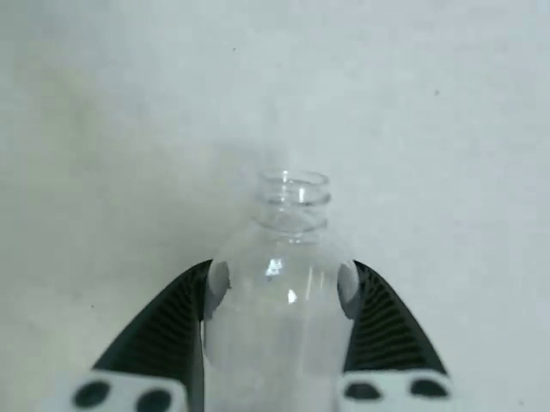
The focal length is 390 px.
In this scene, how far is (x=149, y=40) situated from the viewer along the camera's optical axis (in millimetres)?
109

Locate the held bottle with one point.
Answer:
(277,335)

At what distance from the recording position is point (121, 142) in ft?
0.39

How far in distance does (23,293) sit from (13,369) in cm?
4.2

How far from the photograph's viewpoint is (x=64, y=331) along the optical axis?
14.8cm

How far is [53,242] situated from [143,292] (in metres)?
0.04

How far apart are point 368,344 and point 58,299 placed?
0.11 m

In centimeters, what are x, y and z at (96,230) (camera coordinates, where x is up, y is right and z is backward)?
(-1.0, -5.9, -13.2)

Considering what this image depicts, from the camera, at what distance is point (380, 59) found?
0.11 m

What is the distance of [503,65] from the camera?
111 mm

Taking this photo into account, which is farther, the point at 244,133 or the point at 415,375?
the point at 244,133

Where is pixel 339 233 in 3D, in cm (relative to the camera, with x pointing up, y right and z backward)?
(-1.0, 2.2, -12.5)

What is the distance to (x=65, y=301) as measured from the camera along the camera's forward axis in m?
0.14

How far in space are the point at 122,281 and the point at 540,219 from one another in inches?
5.58

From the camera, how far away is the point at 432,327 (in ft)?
0.47

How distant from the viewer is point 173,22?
10.8 cm

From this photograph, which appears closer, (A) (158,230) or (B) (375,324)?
(B) (375,324)
